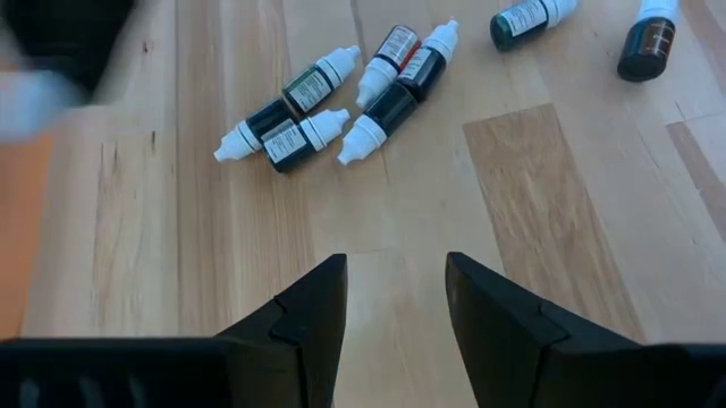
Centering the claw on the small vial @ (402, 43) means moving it 9 millimetres right and 71 millimetres up.
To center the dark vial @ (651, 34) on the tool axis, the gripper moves 123 millimetres right and 74 millimetres up.
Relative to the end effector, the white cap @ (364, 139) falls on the left.
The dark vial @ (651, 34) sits 169 millimetres from the camera.
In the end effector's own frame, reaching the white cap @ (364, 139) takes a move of 11 millimetres left, 25 millimetres up and 88 millimetres forward.
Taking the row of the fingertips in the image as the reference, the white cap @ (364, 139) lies above it.
